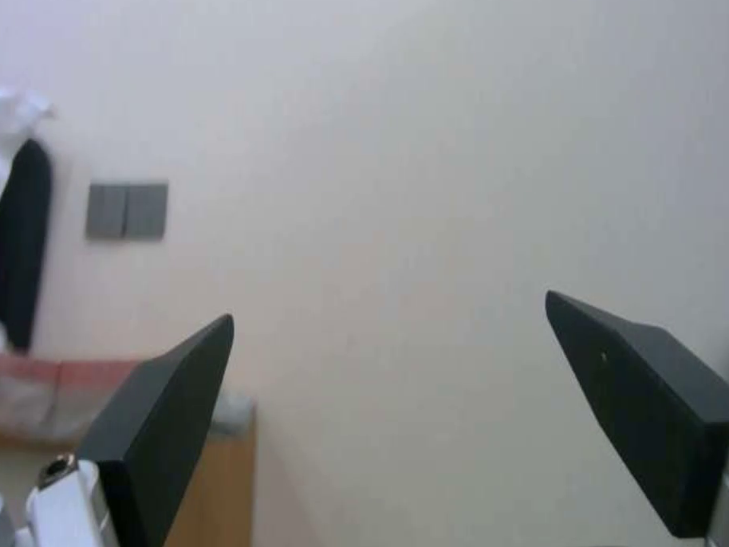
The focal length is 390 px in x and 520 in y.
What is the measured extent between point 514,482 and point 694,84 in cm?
64.9

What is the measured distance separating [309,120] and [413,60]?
231 millimetres

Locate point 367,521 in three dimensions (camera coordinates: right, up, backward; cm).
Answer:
(0.5, -33.6, -69.8)

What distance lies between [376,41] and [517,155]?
0.336 metres

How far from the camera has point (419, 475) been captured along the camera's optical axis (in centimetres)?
69.8

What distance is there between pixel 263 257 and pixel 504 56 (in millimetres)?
568

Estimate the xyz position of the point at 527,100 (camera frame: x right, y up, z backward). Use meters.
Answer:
(0.318, 0.253, -0.760)

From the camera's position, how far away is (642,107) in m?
0.734

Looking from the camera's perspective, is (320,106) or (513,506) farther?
(320,106)

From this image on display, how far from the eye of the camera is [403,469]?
70.2 centimetres

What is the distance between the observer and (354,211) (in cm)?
76.9

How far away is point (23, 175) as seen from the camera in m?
0.784

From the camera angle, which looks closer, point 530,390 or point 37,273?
point 530,390

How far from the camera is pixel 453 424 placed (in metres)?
0.702

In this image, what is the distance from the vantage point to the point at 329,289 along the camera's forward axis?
2.478 ft

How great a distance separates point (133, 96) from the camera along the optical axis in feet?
2.773

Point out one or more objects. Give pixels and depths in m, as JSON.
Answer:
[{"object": "bag", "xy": [49, 379], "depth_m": 0.388}]

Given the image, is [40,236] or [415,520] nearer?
[415,520]
